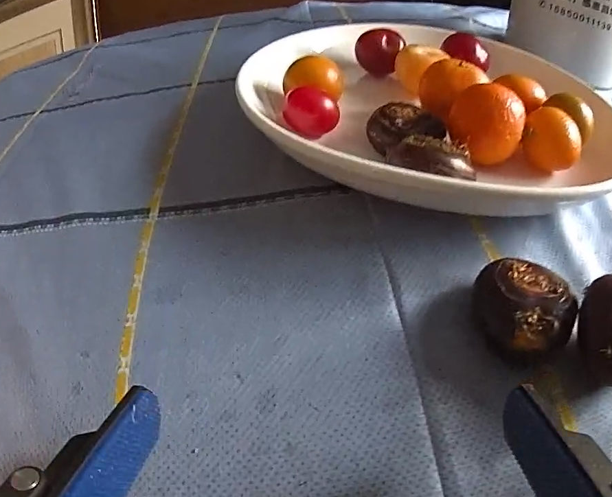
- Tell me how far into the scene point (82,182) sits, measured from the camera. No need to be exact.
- 0.23 m
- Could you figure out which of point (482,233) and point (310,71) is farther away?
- Point (310,71)
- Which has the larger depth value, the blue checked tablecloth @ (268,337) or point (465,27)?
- Point (465,27)
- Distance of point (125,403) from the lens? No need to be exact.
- 0.10 m
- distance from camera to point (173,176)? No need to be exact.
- 0.23 m
